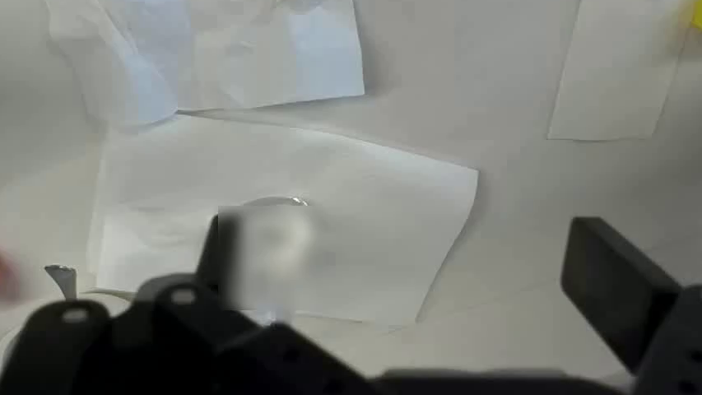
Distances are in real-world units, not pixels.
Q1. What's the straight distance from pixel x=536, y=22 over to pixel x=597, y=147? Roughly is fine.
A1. 120 mm

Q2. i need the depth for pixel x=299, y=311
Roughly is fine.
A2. 550 mm

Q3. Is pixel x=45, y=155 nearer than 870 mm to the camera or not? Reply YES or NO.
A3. YES

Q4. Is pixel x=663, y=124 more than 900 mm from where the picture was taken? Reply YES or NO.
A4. NO

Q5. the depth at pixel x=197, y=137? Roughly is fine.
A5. 432 mm

